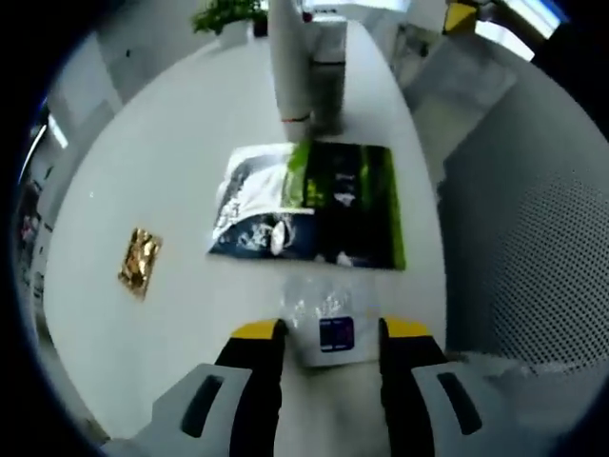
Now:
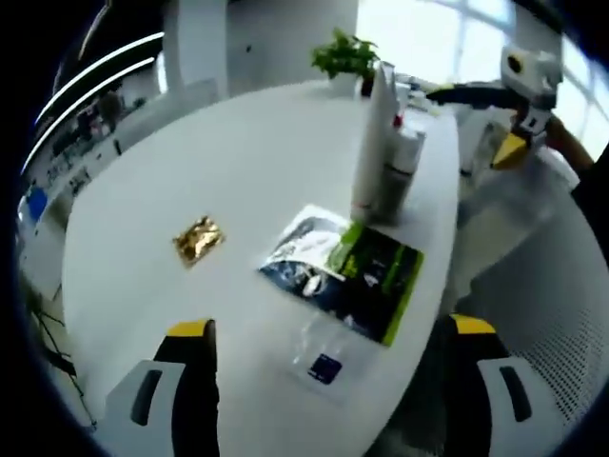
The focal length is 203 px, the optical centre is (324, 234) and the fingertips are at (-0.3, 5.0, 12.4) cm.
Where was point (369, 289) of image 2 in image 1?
[348, 210]
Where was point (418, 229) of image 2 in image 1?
[371, 124]
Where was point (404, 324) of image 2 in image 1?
[407, 233]
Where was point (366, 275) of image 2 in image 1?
[337, 195]
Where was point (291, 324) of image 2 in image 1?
[276, 295]
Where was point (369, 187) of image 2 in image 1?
[298, 96]
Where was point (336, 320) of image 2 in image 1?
[328, 265]
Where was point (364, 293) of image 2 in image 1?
[345, 217]
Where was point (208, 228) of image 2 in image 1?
[141, 239]
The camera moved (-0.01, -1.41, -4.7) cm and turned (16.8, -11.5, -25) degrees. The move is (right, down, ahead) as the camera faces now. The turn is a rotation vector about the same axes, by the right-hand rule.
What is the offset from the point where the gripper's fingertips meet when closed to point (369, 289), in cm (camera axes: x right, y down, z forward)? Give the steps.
Match in image 1: (348, 210)
Lens distortion: too large to triangulate
Estimated depth ≈ 19.0 cm
Right of the camera ≈ 4.4 cm
Down from the camera ≈ 5.4 cm
Offset = (right, down, depth) − fingertips = (4.4, 5.4, 19.0) − (-0.3, 5.0, 12.4) = (4.7, 0.4, 6.6) cm
If I closed now, would that point be between the fingertips? no
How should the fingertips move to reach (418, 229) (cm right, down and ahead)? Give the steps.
Match in image 1: (371, 124)
Lens distortion: noticeable, but triangulation still works here
With the camera's turn undone = (371, 124) rotated by (-16.8, 11.5, 25) degrees = (439, 222)
Shift in x = 439 − 418 = 21 px
Pixels from centre = 439 − 324 = 115 px
Depth = (focal length × move right − pixels from centre × move ahead) / shift = (203 × (-0.01) − 115 × (-4.7)) / 21 = (-2.03 − (-540.5)) / 21 = 538.47 / 21 = 25.6 cm
Right of the camera ≈ 12.8 cm
Down from the camera ≈ -0.6 cm
Offset = (right, down, depth) − fingertips = (12.8, -0.6, 25.6) − (-0.3, 5.0, 12.4) = (13.1, -5.6, 13.2) cm
If I closed now, would that point be between the fingertips? no
